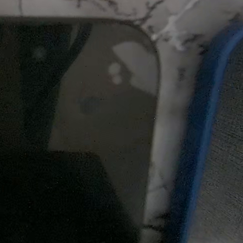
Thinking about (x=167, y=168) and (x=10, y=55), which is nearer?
(x=10, y=55)

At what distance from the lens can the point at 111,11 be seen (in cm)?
9.0

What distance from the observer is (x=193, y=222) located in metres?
0.10

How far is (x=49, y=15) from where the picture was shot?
8.4 centimetres

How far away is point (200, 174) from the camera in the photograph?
3.89 inches

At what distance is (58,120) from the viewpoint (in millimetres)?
81

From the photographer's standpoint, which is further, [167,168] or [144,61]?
[167,168]

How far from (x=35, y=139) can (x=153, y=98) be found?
0.03 metres

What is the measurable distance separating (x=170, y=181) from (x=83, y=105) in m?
0.04

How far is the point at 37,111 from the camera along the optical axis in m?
0.08

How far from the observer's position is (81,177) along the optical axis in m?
0.09

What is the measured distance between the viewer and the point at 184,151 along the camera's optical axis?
0.345 ft

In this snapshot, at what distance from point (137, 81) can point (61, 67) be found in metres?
0.02

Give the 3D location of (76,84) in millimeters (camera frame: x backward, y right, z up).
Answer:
(-81, -10, 8)

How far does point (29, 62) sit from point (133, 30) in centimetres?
2.5

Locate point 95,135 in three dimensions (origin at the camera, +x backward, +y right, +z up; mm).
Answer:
(-85, -6, -3)
